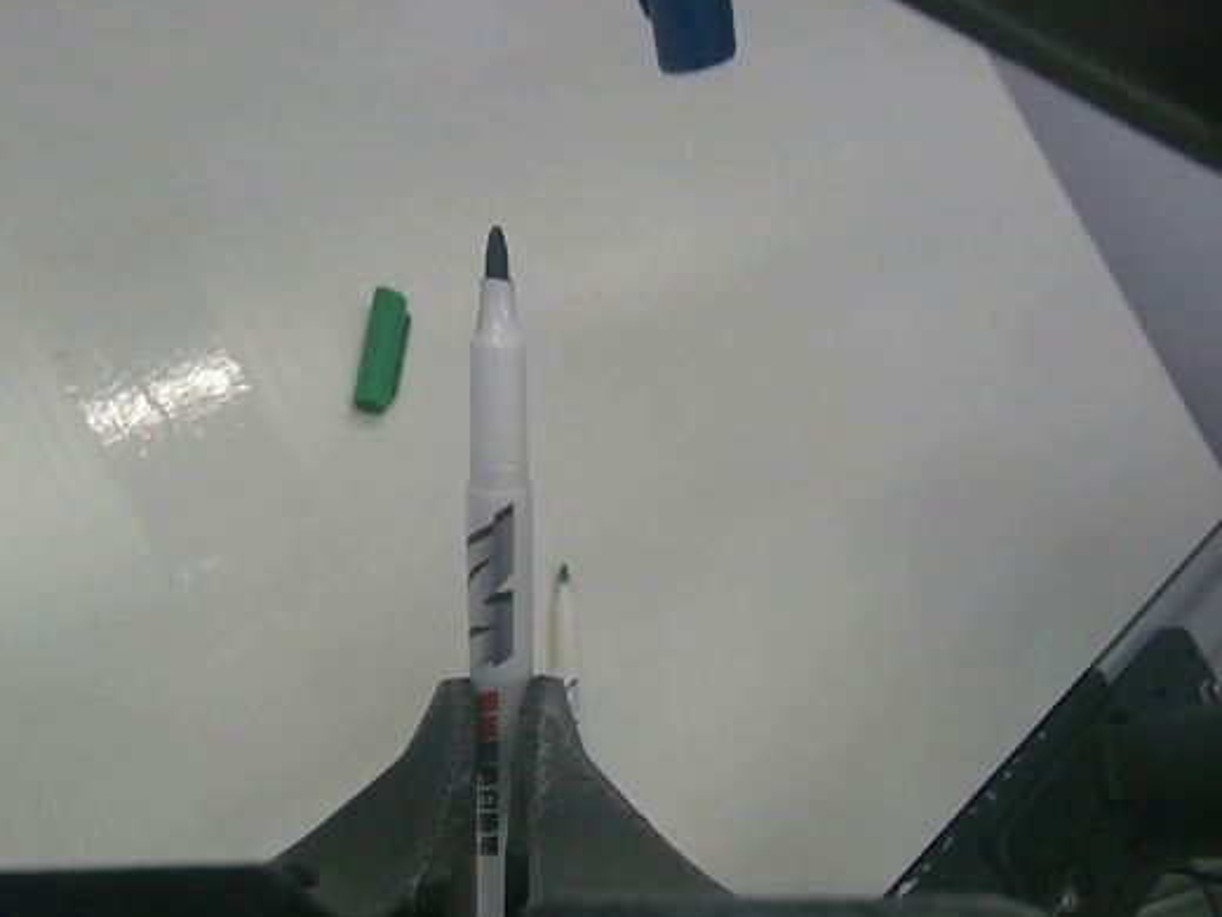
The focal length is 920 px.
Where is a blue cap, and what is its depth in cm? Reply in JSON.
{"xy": [689, 5], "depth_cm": 12.1}
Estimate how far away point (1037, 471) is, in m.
0.461
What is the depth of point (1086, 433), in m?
0.493
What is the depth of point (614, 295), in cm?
35.8
